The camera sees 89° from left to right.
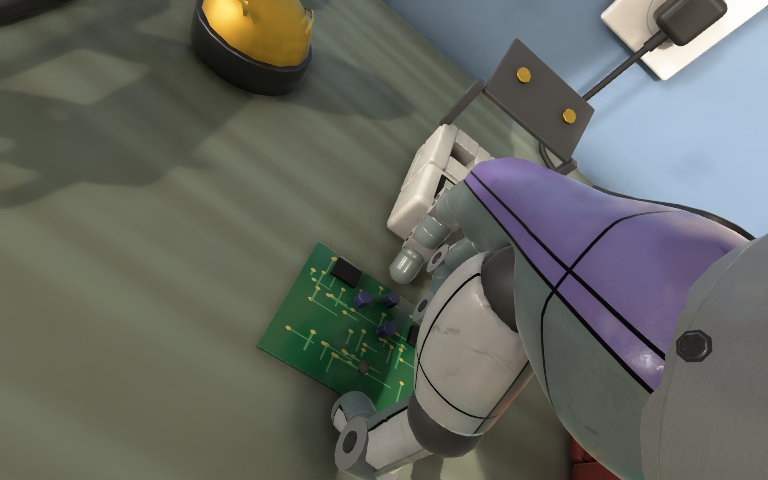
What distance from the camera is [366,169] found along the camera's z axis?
0.242 metres

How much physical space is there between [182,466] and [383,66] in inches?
11.50

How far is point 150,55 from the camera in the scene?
7.73 inches

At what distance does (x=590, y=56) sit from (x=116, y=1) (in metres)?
0.366

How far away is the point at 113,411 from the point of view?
12.2 cm

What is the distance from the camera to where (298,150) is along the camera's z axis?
0.219 m

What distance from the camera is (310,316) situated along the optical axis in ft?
0.562

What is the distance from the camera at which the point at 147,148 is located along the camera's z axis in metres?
0.171

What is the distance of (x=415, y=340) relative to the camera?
19.2cm

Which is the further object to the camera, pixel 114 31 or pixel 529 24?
pixel 529 24

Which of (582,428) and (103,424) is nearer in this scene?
(582,428)

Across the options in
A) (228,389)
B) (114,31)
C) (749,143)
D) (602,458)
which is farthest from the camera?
(749,143)

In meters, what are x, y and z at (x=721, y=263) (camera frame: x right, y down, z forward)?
(0.047, 0.003, 0.055)

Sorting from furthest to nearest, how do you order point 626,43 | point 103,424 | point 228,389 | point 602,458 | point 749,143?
point 749,143
point 626,43
point 228,389
point 103,424
point 602,458

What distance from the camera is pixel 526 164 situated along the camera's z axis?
0.118 m

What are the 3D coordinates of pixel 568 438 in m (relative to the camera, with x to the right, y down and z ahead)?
(0.105, 0.113, 0.223)

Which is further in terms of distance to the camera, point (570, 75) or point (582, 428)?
point (570, 75)

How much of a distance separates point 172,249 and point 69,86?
85 millimetres

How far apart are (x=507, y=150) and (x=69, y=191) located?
323 mm

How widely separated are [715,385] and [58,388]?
156 millimetres

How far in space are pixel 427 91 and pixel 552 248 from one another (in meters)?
0.291

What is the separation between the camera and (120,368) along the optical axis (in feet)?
0.420

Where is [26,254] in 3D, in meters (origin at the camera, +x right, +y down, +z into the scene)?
(-0.118, 0.005, 0.129)
